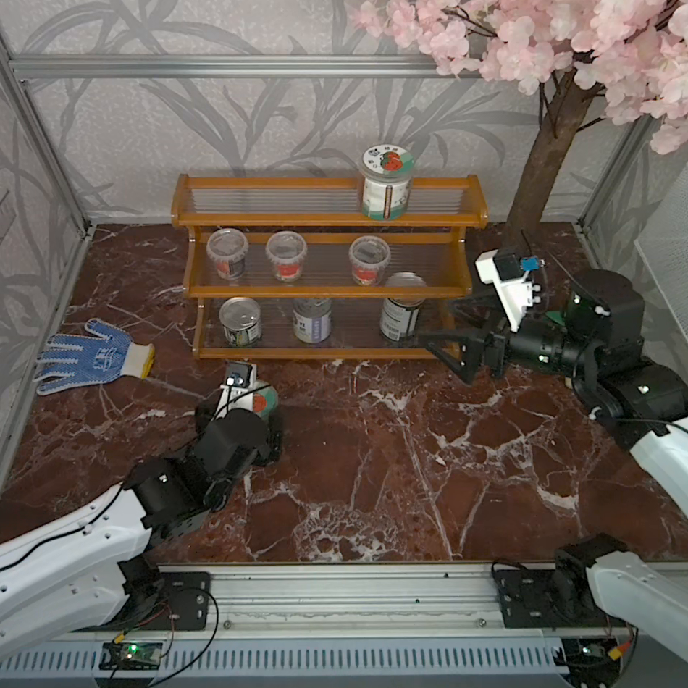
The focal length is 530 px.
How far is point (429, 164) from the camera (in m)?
1.17
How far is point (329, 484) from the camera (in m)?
0.86
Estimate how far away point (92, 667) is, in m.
0.71
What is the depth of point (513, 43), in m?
0.64
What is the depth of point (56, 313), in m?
1.12
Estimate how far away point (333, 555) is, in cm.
79.4
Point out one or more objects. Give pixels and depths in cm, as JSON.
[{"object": "circuit board", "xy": [589, 659], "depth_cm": 74.7}, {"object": "purple flower seed can", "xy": [313, 319], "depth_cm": 95.7}, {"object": "blue dotted work glove", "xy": [69, 362], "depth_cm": 99.3}, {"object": "green circuit board", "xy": [115, 655], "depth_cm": 71.0}]
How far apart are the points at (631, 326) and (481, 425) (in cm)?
45.1
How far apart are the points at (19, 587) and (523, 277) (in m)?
0.57
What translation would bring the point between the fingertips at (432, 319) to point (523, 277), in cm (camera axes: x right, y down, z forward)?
8.1, -5.5, -8.9
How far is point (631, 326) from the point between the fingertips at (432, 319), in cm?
22.6
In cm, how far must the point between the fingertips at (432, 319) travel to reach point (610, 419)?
23.2
